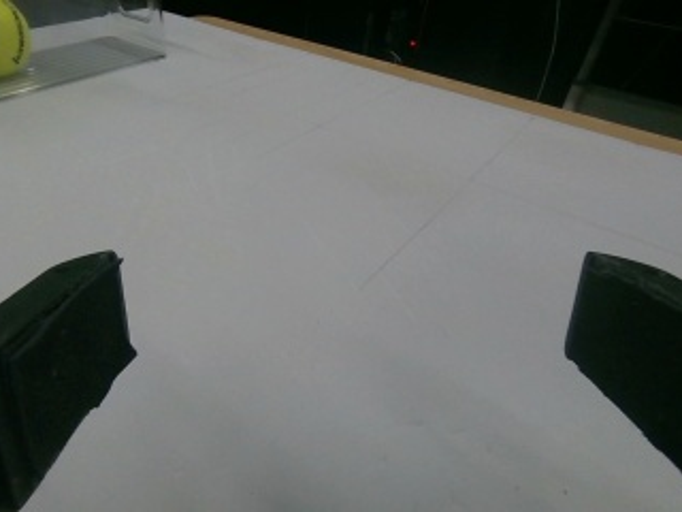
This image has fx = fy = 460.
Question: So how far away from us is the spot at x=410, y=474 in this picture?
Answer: 149 millimetres.

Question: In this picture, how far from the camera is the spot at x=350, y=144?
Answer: 329 millimetres.

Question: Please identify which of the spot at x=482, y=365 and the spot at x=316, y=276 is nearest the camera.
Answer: The spot at x=482, y=365.

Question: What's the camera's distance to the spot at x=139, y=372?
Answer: 165 millimetres.

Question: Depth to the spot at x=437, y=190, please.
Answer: 291 millimetres.

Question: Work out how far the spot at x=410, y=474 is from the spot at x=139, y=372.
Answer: 101 millimetres.

